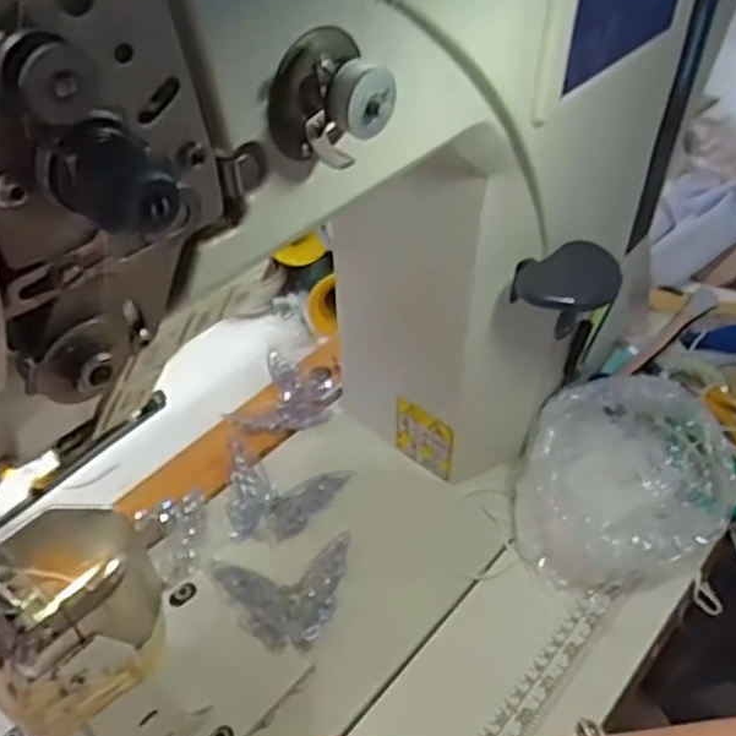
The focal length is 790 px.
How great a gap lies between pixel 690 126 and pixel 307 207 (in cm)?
80.6

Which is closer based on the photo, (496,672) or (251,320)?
(496,672)

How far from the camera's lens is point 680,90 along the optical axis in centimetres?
47.0

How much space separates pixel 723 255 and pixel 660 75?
13.15 inches

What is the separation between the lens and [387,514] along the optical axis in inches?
21.51

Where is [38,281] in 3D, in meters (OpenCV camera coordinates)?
(-0.081, -0.022, 0.209)

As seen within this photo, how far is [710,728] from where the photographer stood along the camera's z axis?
0.31m

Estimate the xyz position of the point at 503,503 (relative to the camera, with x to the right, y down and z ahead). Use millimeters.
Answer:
(95, 95, 544)

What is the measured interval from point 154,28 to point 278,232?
0.259ft

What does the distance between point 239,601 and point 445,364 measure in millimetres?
194

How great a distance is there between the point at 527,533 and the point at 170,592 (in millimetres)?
230

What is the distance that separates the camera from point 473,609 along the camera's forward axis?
20.25 inches

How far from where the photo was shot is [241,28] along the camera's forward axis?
220mm

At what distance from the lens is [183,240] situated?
0.787ft

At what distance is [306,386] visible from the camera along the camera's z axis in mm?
626

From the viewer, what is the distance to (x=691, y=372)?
1.998 ft

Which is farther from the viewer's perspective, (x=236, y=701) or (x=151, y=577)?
(x=236, y=701)

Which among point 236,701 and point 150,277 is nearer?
point 150,277

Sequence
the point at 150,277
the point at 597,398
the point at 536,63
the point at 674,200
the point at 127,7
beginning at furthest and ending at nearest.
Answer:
1. the point at 674,200
2. the point at 597,398
3. the point at 536,63
4. the point at 150,277
5. the point at 127,7

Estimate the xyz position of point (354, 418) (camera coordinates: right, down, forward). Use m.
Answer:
(-0.009, 0.038, 0.594)

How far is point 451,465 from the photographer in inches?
21.64

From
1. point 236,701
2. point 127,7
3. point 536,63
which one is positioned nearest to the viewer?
point 127,7

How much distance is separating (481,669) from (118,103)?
427mm
